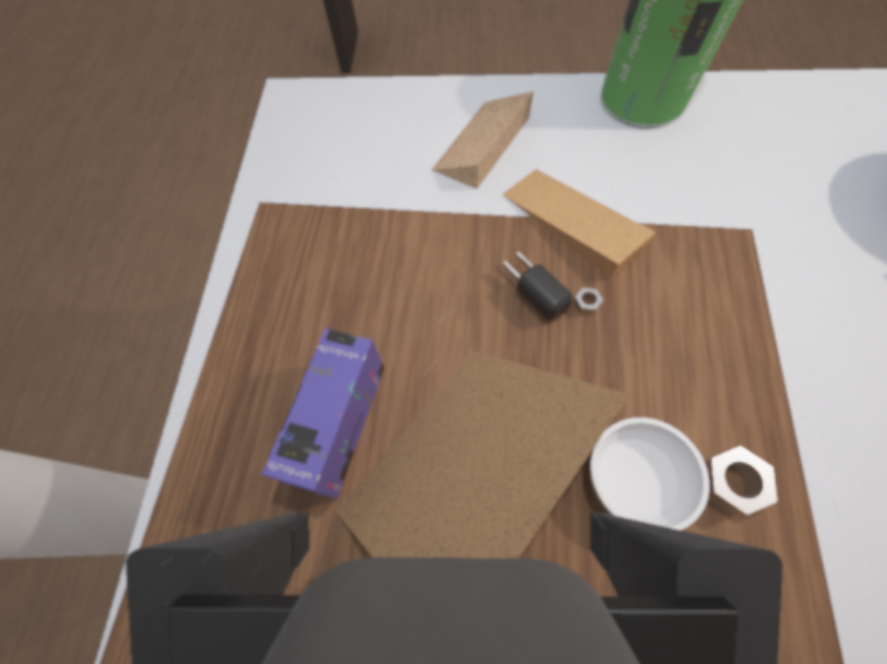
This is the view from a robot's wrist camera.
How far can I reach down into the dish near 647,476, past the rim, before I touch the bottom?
About 17 mm.
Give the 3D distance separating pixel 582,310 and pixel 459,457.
About 140 mm.
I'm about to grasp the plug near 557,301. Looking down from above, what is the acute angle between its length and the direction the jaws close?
About 53 deg.
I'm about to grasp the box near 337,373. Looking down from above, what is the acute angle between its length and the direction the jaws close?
About 74 deg.
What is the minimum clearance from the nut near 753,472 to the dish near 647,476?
About 5 mm.
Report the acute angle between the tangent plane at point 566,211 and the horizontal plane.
About 9 deg.
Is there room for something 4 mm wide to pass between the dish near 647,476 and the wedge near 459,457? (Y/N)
Y.
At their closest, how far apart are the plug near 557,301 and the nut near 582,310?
About 5 mm.
